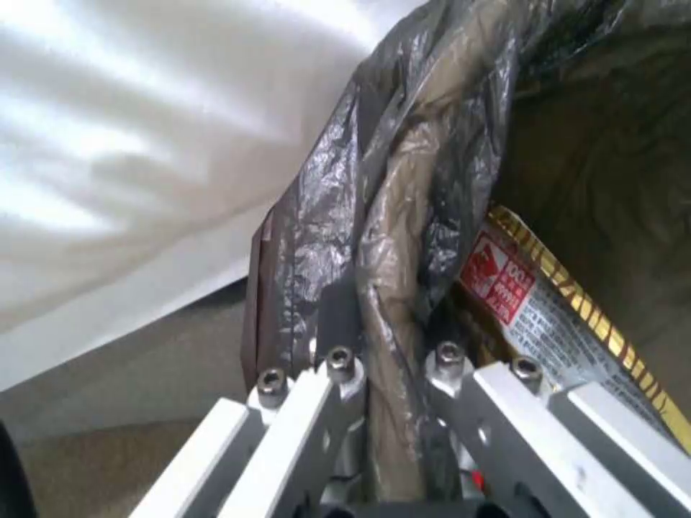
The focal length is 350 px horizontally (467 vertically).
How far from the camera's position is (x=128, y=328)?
0.251m

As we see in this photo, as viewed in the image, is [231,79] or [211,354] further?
[211,354]

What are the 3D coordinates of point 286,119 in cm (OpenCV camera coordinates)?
(-3.1, -5.8, 19.0)

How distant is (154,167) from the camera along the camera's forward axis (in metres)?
0.183

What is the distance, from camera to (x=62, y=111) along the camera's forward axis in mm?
148

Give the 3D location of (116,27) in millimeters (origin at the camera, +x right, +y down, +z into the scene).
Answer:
(-90, -70, 138)

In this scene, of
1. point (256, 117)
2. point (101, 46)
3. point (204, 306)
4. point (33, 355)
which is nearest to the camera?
point (101, 46)

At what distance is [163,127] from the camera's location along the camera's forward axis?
0.170 meters

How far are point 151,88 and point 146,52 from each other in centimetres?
1.2

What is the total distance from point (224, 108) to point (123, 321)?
15.2 cm

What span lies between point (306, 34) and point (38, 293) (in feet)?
0.645

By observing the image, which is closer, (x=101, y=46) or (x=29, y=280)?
(x=101, y=46)

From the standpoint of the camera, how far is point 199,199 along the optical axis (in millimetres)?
211

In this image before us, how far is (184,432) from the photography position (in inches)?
19.15

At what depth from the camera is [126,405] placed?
454mm

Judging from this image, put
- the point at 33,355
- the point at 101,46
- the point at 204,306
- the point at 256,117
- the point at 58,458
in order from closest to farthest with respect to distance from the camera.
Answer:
the point at 101,46 → the point at 256,117 → the point at 33,355 → the point at 204,306 → the point at 58,458

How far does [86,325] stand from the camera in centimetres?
24.0

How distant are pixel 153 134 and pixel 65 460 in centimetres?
47.3

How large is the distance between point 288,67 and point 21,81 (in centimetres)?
10.8

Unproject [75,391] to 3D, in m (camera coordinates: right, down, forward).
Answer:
(-0.323, 0.117, 0.418)

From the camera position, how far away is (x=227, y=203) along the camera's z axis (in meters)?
0.222

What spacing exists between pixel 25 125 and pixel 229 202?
99 millimetres
